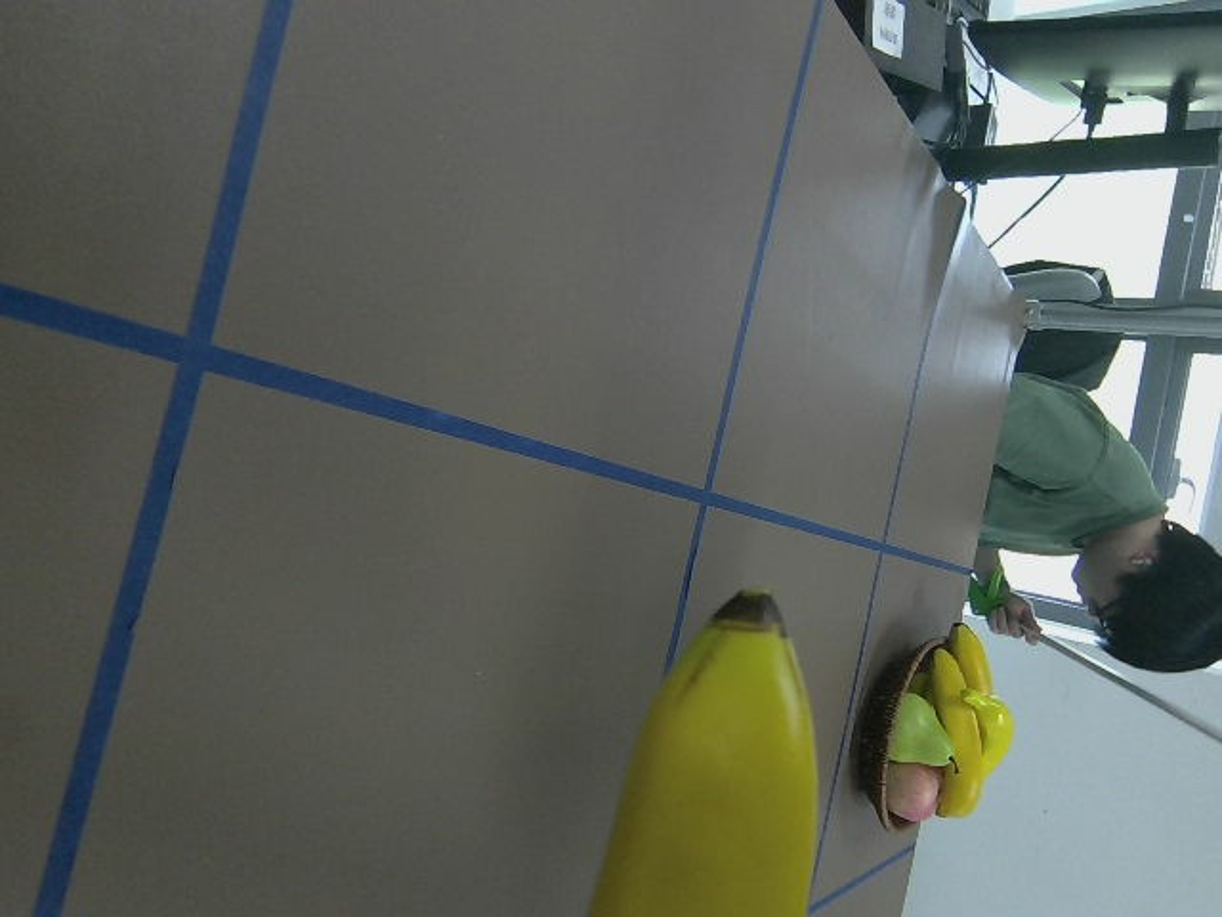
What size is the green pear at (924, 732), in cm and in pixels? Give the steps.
Physical span ≈ 6.2 cm
Edges: (919, 761), (930, 705)
Span in pixels = √((930 − 919)² + (761 − 705)²) = 57 px
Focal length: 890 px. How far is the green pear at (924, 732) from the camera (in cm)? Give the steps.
Depth = focal length × physical span ÷ span in pixels = 890 × 6.2 ÷ 57 = 96.8 cm
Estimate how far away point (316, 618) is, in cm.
39.0
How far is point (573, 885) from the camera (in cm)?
58.1
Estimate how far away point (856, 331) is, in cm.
81.7
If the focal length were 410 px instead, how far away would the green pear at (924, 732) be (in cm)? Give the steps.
Depth = focal length × physical span ÷ span in pixels = 410 × 6.2 ÷ 57 = 44.6 cm
